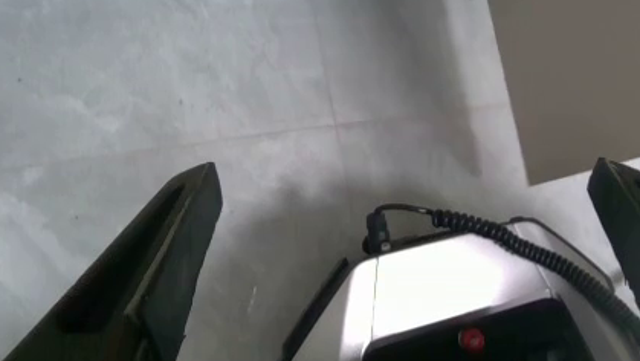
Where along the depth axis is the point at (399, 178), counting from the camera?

81.0cm

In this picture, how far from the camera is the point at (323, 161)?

79.4cm

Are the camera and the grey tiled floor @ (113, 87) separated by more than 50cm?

yes

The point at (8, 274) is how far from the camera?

69.0cm

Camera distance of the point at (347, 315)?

51.7cm

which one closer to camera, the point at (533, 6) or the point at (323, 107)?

the point at (533, 6)

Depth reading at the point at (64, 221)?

71.5cm

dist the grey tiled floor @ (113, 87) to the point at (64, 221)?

20.4cm

